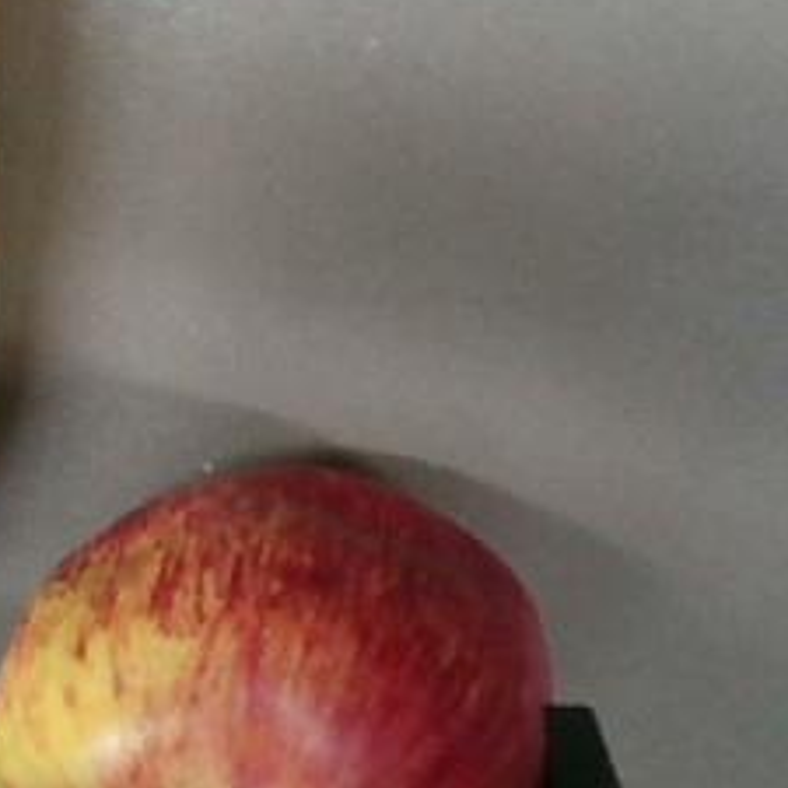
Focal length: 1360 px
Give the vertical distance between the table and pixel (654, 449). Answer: 0.0 cm
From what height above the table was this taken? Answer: 18.0 cm
